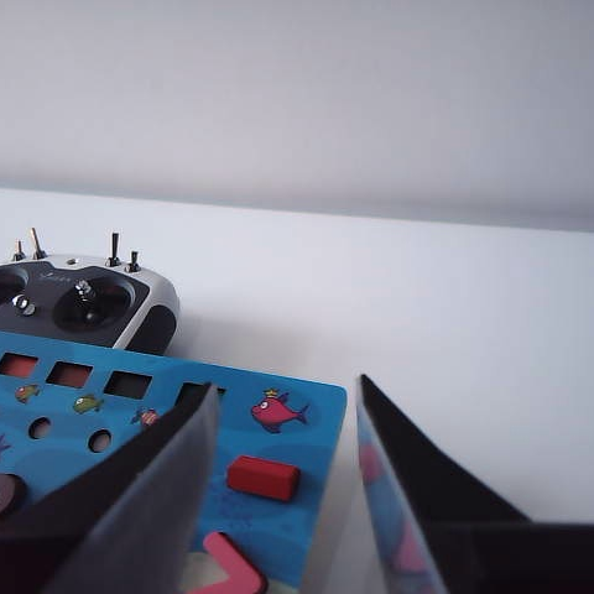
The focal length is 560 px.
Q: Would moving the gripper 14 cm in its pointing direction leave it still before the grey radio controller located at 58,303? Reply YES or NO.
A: YES
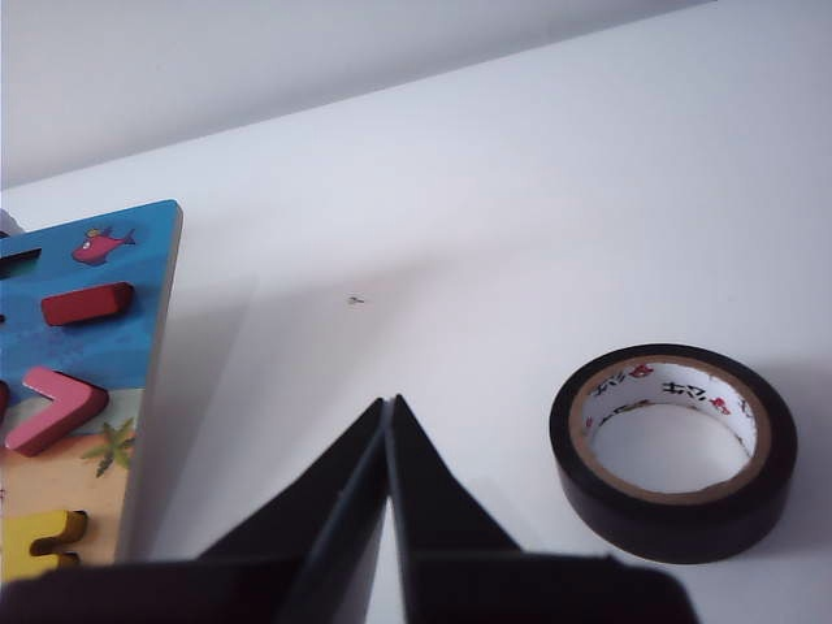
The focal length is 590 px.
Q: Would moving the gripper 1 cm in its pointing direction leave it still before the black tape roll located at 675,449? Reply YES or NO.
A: YES
